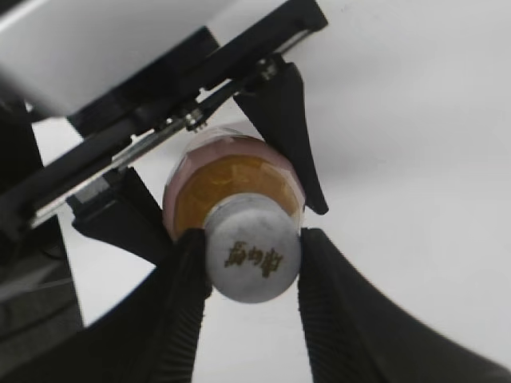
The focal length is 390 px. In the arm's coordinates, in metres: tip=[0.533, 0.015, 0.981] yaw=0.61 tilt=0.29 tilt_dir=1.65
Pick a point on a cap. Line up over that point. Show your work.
Cap: at (251, 257)
Spot straight below the gripper: (253, 259)
Gap right in the picture ~ -0.002 m
Gap up in the picture ~ 0.003 m
Picture right, in the arm's axes = (cos(yaw), sin(yaw)) = (cos(0.61), sin(0.61)) = (0.820, 0.573)
Picture up, in the arm's axes = (-sin(yaw), cos(yaw)) = (-0.573, 0.820)
Move = gap right * picture right + gap up * picture up = -0.002 * (0.820, 0.573) + 0.003 * (-0.573, 0.820) = (-0.003, 0.001) m
Goal = tip + move = (0.533, 0.015) + (-0.003, 0.001) = (0.530, 0.016) m
Length of the move = sqrt((-0.003)**2 + 0.001**2) = 0.003 m
Lined up to begin with (within 0.02 m)? 0.003 < 0.02, so yes
